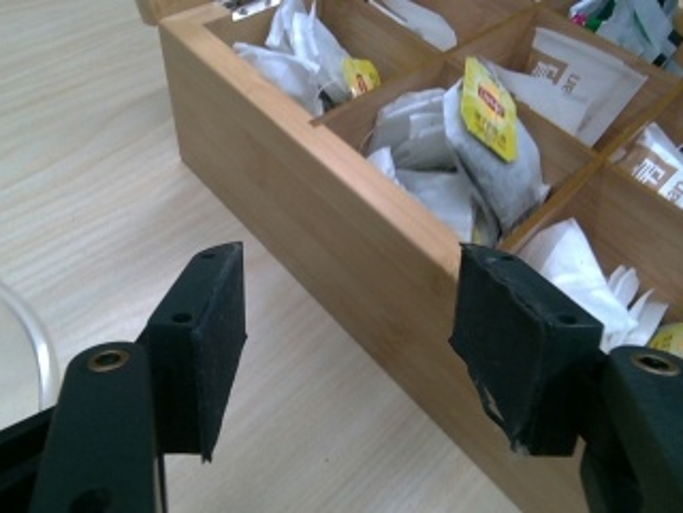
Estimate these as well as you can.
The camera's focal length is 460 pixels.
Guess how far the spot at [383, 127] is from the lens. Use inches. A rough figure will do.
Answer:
7
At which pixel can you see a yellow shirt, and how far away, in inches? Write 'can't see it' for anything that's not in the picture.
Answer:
can't see it
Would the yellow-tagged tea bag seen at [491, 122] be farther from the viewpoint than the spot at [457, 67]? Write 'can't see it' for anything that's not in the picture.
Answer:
No
